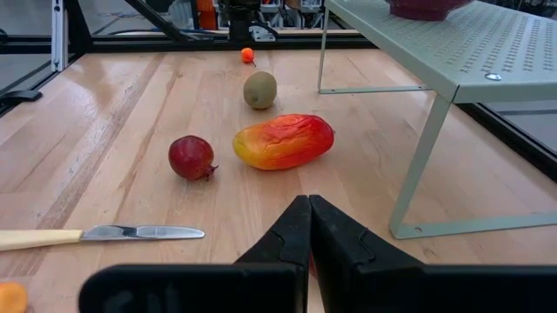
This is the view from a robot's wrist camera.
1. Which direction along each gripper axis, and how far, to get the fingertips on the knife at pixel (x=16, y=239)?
Left: 24.4 centimetres, down: 9.8 centimetres, forward: 10.7 centimetres.
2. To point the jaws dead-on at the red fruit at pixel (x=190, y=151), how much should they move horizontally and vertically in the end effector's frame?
Left: 10.8 centimetres, down: 4.5 centimetres.
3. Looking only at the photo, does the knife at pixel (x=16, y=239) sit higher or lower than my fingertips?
Lower.
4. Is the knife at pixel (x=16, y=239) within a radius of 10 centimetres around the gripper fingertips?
No.
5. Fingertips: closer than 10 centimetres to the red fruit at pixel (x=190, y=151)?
No.
